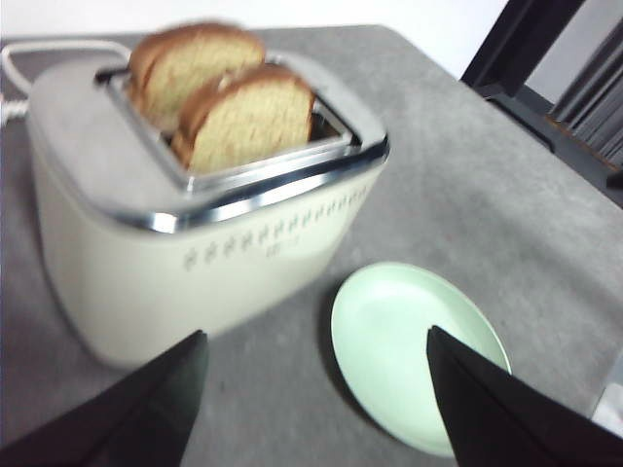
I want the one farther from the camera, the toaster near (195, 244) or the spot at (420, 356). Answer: the spot at (420, 356)
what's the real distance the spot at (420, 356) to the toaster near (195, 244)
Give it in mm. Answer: 298 millimetres
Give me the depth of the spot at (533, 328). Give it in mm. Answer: 562 millimetres
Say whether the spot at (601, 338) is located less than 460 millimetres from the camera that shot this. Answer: no
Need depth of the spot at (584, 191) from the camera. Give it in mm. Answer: 879 millimetres
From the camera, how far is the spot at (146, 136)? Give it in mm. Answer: 276 millimetres
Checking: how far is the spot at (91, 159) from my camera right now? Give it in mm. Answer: 248 millimetres
